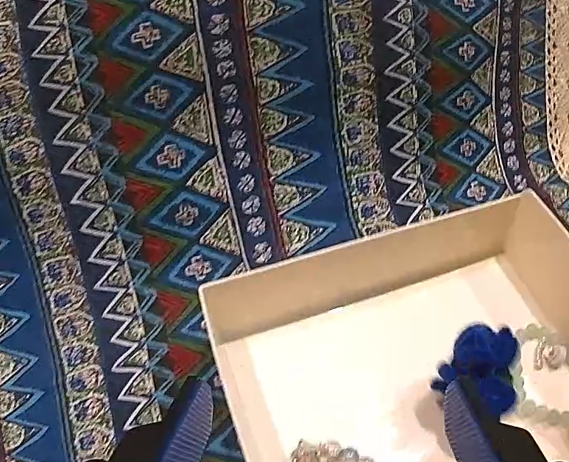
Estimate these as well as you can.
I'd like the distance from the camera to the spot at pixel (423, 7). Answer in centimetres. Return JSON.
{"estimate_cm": 26.8}
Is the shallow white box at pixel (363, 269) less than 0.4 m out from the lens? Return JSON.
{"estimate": true}
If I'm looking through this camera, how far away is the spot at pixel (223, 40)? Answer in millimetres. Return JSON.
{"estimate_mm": 248}
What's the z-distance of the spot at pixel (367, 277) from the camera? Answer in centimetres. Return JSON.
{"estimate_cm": 25.7}
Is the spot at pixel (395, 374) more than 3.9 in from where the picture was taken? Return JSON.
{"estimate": true}
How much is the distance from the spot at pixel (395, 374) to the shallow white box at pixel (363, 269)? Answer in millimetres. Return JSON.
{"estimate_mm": 61}
